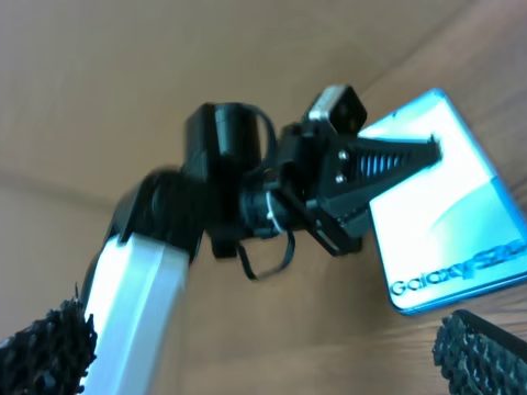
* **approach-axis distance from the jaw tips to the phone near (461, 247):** 7.9 cm
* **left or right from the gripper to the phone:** Right
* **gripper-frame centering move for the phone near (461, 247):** Right: 9.3 cm; down: 2.5 cm
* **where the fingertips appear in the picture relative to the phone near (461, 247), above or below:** Below
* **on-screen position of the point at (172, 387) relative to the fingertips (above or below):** Below
